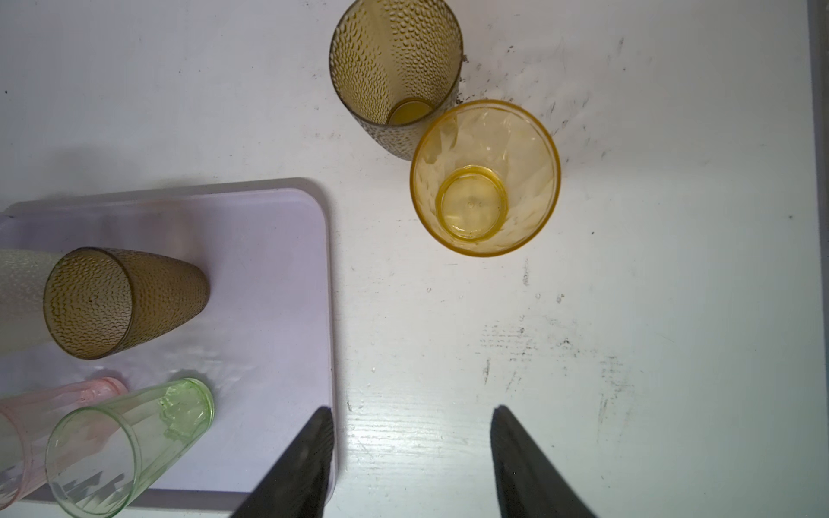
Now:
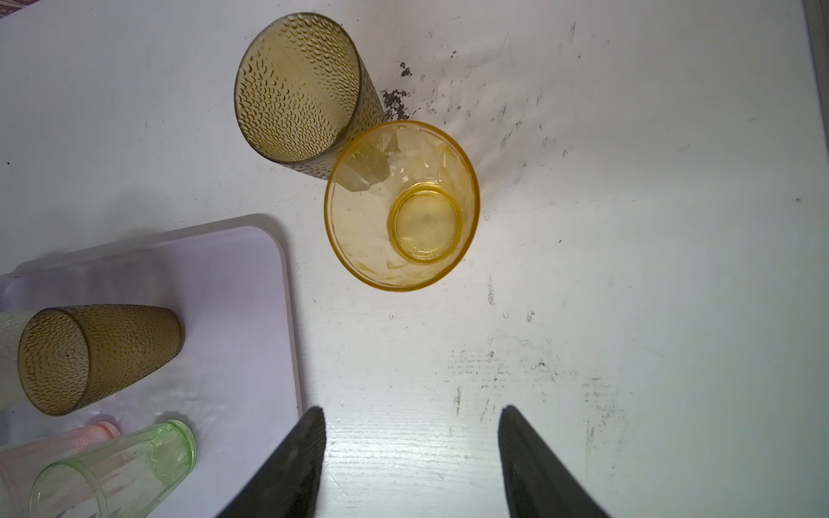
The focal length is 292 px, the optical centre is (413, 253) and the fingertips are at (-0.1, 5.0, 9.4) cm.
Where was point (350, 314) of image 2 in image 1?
[388, 285]
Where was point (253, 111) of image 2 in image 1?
[340, 71]
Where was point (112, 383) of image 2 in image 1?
[148, 330]
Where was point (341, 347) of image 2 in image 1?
[377, 315]
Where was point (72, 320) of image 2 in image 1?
[114, 261]
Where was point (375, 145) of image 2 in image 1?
[459, 121]
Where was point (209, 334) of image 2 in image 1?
[236, 295]
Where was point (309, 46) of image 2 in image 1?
[399, 17]
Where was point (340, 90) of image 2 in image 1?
[407, 65]
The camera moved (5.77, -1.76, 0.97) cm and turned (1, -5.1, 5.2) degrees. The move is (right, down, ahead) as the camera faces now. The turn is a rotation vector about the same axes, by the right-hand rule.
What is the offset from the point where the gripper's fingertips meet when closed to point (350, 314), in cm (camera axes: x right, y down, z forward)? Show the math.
Match in image 1: (388, 285)
Lens distortion: small
Corrected for the turn = (388, 285) rotated by (-1, 5.1, -5.2) degrees = (417, 291)
Disparity in x = 417 - 350 = 67 px
Pixels from centre = 417 - 413 = 4 px
Depth = (focal length · move right - pixels from centre · move ahead) / disparity = (292 · 5.77 - 4 · 0.97) / 67 = (1684.84 - 3.88) / 67 = 1680.96 / 67 = 25.1 cm
Right of the camera ≈ -5.4 cm
Down from the camera ≈ 4.9 cm
Offset = (right, down, depth) - fingertips = (-5.4, 4.9, 25.1) - (-0.1, 5.0, 9.4) = (-5.3, -0.1, 15.7) cm
Would closing now pinch that exact spot? no
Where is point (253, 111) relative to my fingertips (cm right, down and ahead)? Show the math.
Match in image 1: (340, 71)
Lens distortion: small
Corrected for the turn = (340, 71) rotated by (-1, 5.1, -5.2) degrees = (352, 88)
Disparity in x = 352 - 253 = 99 px
Pixels from centre = 352 - 413 = -61 px
Depth = (focal length · move right - pixels from centre · move ahead) / disparity = (292 · 5.77 - (-61) · 0.97) / 99 = (1684.84 - (-59.17)) / 99 = 1744.01 / 99 = 17.6 cm
Right of the camera ≈ -9.7 cm
Down from the camera ≈ -8.1 cm
Offset = (right, down, depth) - fingertips = (-9.7, -8.1, 17.6) - (-0.1, 5.0, 9.4) = (-9.6, -13.1, 8.2) cm
Would closing now pinch that exact spot? no
